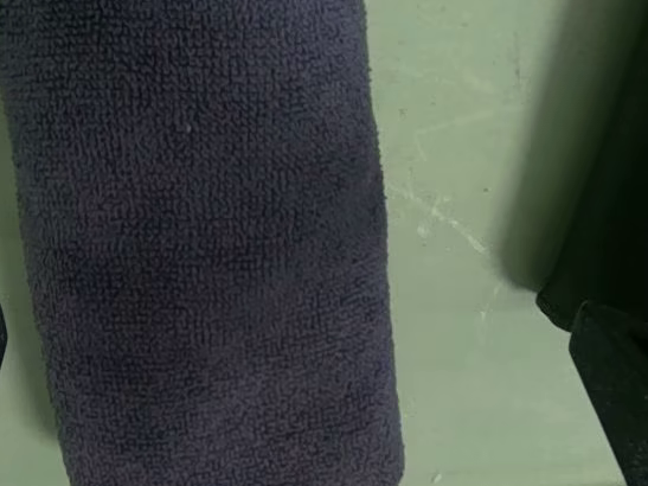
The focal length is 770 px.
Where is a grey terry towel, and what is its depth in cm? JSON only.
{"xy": [183, 61], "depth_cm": 11.6}
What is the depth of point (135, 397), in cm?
14.2
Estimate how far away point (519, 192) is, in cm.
18.3
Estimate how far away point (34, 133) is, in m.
0.127
